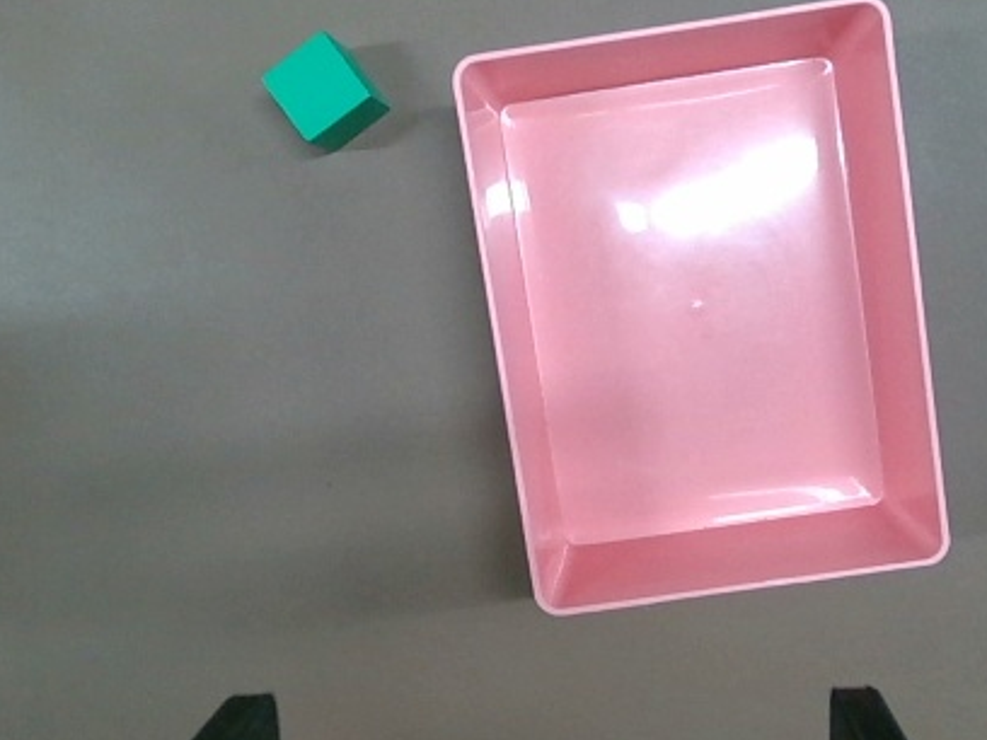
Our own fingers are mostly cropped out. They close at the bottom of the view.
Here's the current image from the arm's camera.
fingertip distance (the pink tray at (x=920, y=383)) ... 40.7 centimeters
